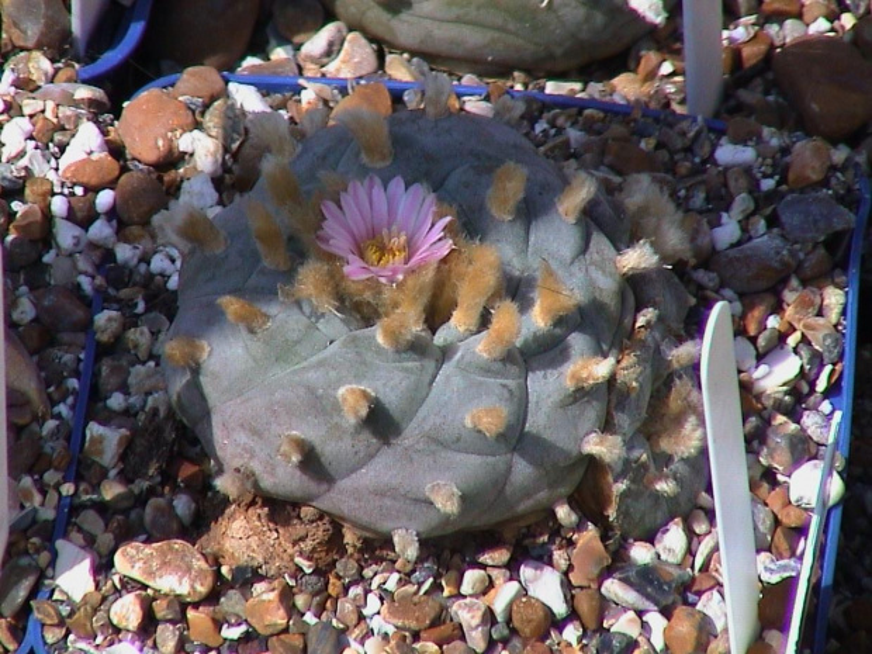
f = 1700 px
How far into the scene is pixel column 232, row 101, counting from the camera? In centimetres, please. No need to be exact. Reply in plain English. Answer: Close to 31 centimeters.
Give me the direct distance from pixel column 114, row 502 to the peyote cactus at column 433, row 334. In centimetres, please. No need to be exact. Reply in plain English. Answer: It's about 6 centimeters.
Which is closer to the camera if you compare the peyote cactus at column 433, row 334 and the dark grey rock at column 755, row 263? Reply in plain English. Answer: The peyote cactus, it seems.
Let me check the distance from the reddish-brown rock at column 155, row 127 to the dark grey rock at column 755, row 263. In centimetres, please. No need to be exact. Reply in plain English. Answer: roughly 11 centimeters
